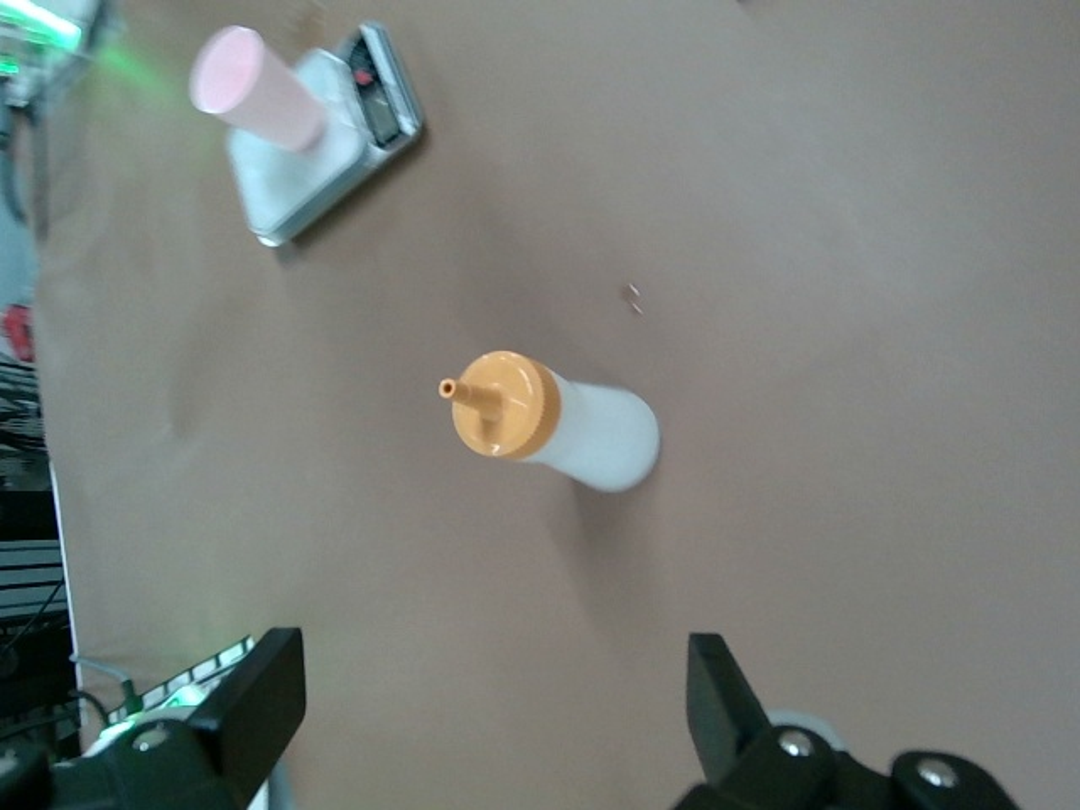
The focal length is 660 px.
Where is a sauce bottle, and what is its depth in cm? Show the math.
Location: (557, 431)
Edges: (536, 463), (562, 377)
Size in pixels = sqrt((562 - 536)^2 + (463 - 377)^2) = 90 px
Physical size: about 4.6 cm
Depth = focal length * physical size / size in pixels = 660 * 4.6 / 90 = 33.7 cm
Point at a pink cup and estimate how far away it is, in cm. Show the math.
Location: (253, 85)
Edges: (241, 129), (279, 58)
Size in pixels = sqrt((279 - 241)^2 + (129 - 58)^2) = 81 px
Physical size: about 6.7 cm
Depth = focal length * physical size / size in pixels = 660 * 6.7 / 81 = 54.6 cm
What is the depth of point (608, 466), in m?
0.397
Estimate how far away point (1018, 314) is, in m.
0.363
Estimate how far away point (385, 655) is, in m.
0.521
